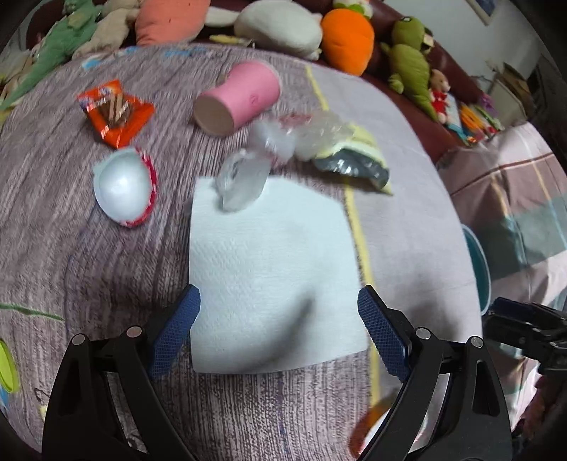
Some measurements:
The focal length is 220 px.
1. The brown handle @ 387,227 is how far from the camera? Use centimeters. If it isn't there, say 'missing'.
missing
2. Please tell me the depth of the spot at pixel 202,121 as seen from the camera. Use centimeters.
Approx. 19.5 centimeters.
